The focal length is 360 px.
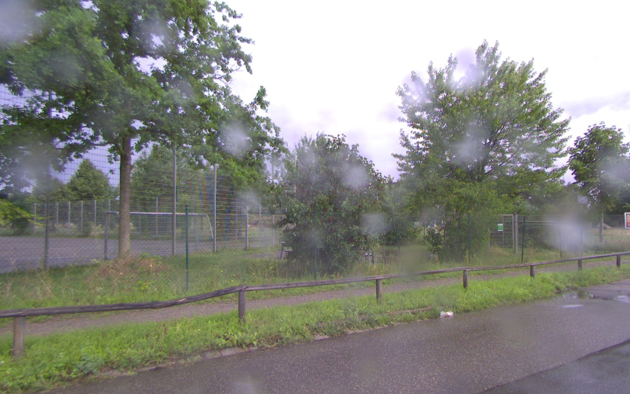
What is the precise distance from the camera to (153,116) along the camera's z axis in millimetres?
11004

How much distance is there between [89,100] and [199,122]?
3547 mm

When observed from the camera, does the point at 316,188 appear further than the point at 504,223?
No

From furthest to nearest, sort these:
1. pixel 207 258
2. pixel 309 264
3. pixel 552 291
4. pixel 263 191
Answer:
1. pixel 207 258
2. pixel 263 191
3. pixel 309 264
4. pixel 552 291

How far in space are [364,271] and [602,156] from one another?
18.0 metres

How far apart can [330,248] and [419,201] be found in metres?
6.62

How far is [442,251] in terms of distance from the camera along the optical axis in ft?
46.1

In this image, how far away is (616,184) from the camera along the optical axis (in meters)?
20.6

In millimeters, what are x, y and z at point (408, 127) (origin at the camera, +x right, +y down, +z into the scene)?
(4345, -3071, 16692)

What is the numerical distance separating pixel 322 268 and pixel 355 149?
351 cm

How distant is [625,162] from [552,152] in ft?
27.6

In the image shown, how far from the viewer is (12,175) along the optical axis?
8.37 metres

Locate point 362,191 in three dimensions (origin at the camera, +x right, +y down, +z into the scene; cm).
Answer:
(129, -14, 974)

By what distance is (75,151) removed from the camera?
36.8 feet

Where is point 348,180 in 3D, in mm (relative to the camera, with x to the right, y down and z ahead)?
(927, -430, 9901)

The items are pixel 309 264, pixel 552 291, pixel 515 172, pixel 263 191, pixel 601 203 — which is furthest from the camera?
pixel 601 203

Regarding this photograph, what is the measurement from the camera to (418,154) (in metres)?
17.6

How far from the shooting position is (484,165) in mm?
16948

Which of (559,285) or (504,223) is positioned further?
(504,223)

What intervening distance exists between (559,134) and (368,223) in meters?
10.8

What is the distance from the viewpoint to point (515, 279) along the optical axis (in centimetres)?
818

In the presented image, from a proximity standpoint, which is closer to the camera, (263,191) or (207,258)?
(263,191)

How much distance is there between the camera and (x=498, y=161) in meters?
16.8
